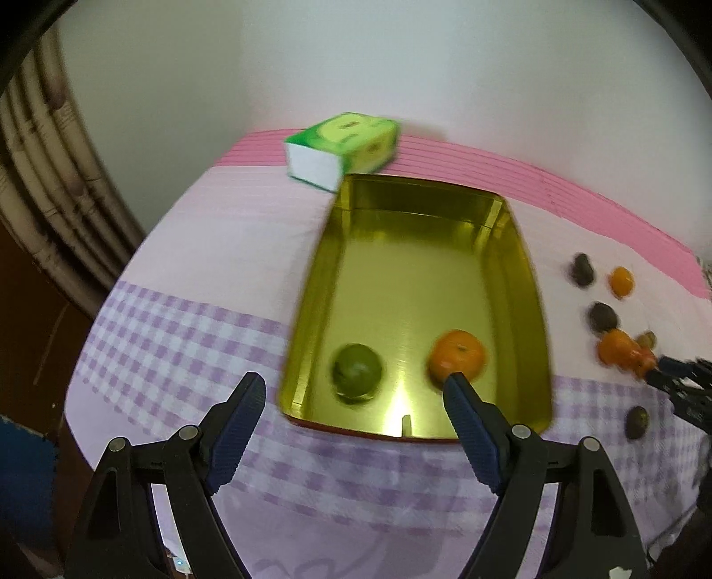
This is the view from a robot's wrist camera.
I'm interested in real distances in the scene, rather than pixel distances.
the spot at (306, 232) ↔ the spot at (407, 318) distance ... 142 mm
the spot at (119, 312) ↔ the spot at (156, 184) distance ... 644 mm
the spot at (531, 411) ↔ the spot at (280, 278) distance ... 241 mm
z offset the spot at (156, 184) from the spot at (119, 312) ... 397 mm
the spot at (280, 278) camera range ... 250 mm
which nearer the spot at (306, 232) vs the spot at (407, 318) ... the spot at (407, 318)
